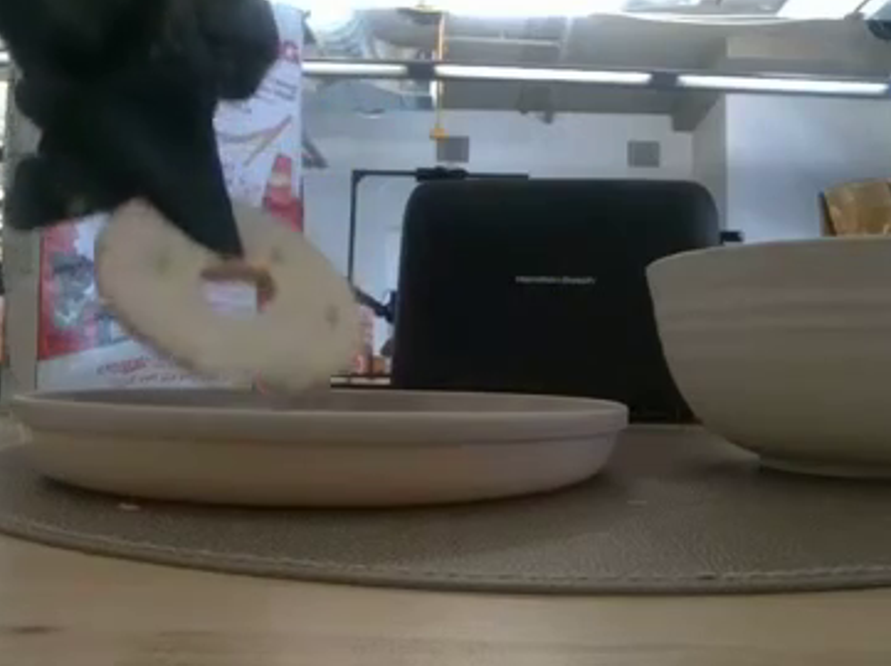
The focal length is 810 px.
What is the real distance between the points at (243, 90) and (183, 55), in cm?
8.5
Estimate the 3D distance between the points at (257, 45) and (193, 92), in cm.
6.1
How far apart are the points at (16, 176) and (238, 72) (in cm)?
10.5
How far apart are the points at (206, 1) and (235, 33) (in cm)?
1.7
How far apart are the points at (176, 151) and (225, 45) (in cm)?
7.4
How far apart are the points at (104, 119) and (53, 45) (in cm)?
3.6
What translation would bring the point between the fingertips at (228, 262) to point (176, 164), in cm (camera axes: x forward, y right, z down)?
-1.3, -1.6, -3.8
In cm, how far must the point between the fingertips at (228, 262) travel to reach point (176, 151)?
4.7
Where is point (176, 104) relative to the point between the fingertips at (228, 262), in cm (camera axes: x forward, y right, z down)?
-0.4, -1.9, -6.2
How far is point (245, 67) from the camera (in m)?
0.378
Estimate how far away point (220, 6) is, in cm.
34.9
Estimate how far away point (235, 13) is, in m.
0.353
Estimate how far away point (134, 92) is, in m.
0.295
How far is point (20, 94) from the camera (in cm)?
31.8
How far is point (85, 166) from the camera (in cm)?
31.3
